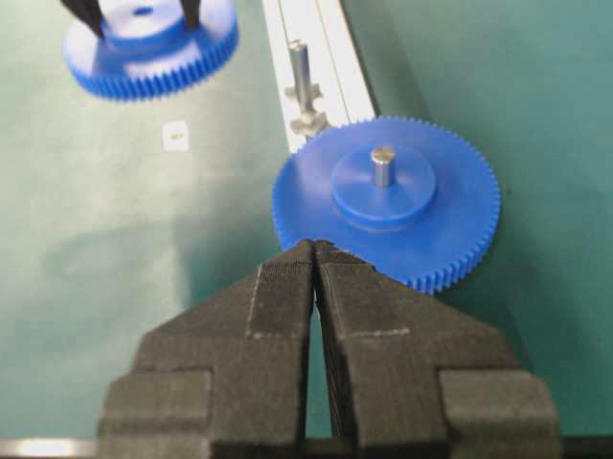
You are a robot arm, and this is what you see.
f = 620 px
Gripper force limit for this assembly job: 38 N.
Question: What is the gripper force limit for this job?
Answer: The gripper force limit is 38 N.

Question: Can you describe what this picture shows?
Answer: Dark gripper fingers point towards a blue toothed gear on a metal post, with another blue gear and a white rail on a green surface.

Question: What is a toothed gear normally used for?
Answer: Transmitting rotation between shafts

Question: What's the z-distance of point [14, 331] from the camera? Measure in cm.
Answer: 36.1 cm.

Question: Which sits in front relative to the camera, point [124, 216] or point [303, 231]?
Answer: Point [303, 231].

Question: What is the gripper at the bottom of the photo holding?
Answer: Nothing; its fingers look closed and empty

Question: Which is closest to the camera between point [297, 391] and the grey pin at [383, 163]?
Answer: Point [297, 391].

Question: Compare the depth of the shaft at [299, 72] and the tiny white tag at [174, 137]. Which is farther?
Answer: The tiny white tag.

